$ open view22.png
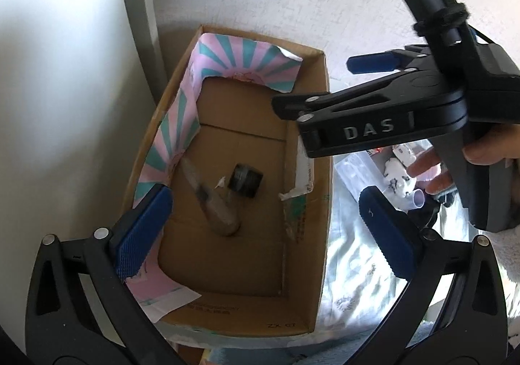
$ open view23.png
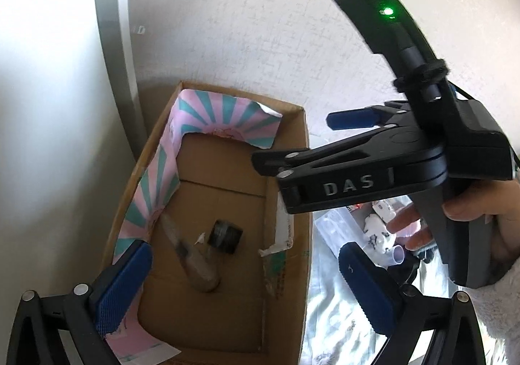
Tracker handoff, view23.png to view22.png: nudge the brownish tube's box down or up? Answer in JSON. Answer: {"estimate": "up"}
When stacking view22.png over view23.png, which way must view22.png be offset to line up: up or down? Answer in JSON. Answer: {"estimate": "down"}
